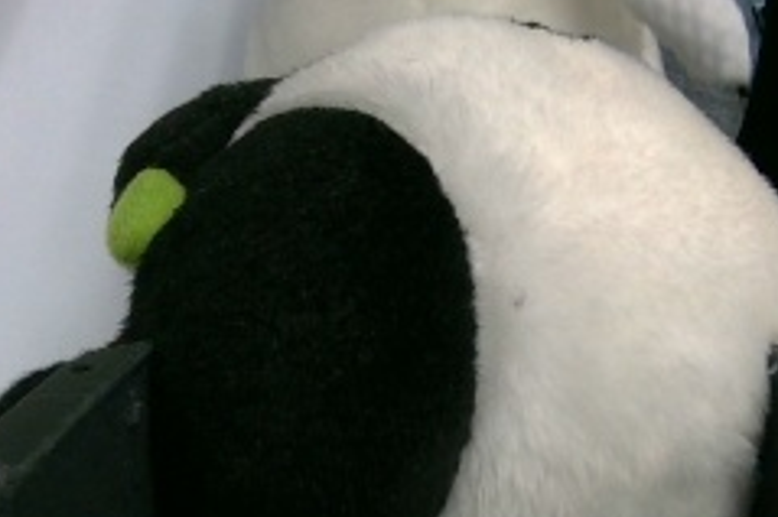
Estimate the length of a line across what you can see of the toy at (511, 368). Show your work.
True size ≈ 7.7 cm
Endpoints: (155, 363), (764, 373)
Size in pixels = √((764 − 155)² + (373 − 363)²) = 609 px
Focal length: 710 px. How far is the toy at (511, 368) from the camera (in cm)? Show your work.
Distance from the camera = focal length × true size ÷ size in pixels = 710 × 7.7 ÷ 609 = 9.0 cm
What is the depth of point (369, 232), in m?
0.098
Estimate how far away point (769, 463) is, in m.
0.089
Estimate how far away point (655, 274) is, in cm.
8.8
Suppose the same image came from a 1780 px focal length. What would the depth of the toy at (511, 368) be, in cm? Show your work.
Distance from the camera = focal length × true size ÷ size in pixels = 1780 × 7.7 ÷ 609 = 22.5 cm
